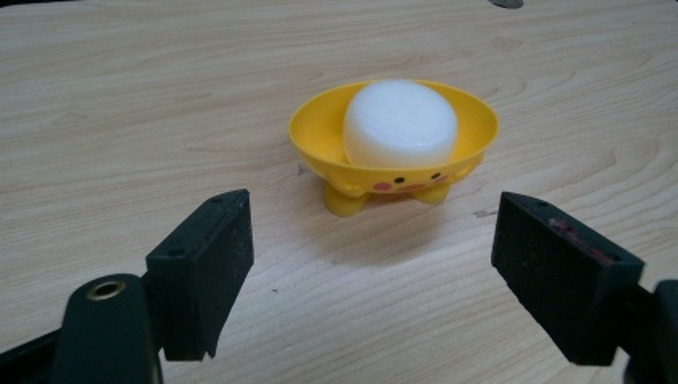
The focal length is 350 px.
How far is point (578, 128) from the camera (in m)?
0.300
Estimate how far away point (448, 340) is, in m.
0.188
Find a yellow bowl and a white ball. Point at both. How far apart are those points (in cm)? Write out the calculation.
Yellow bowl: pixel (317, 124), depth ≈ 21.3 cm
White ball: pixel (402, 117), depth ≈ 19.2 cm
Gap in the image plane ≈ 4.8 cm
Depth gap = 21.3 - 19.2 = 2.1 cm
Straight-line distance = √(gap in the image plane² + depth gap²) = √(4.8² + 2.1²) = 5.2 cm
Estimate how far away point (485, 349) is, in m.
0.186
